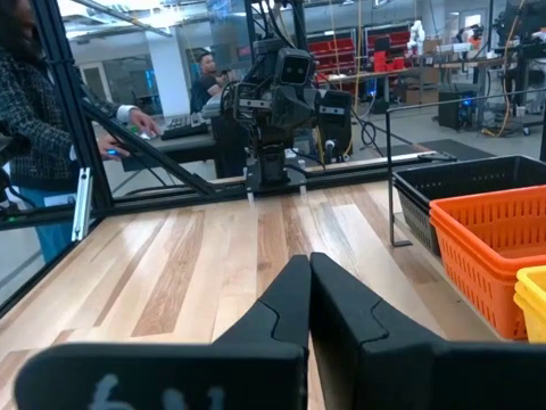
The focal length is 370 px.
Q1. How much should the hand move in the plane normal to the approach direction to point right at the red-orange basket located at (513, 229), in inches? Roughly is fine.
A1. The alignment correction needed for the red-orange basket located at (513, 229) in the gripper frame is 8 inches to the right and 3 inches down.

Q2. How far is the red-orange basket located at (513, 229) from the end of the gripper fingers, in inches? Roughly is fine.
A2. About 12 inches from the red-orange basket located at (513, 229).

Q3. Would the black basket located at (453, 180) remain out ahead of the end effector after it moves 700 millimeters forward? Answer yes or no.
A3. no

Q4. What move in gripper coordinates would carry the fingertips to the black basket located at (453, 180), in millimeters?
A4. The TCP reaches the black basket located at (453, 180) after a tool-frame translation of 208 millimeters to the right, 70 millimeters down and 330 millimeters forward.

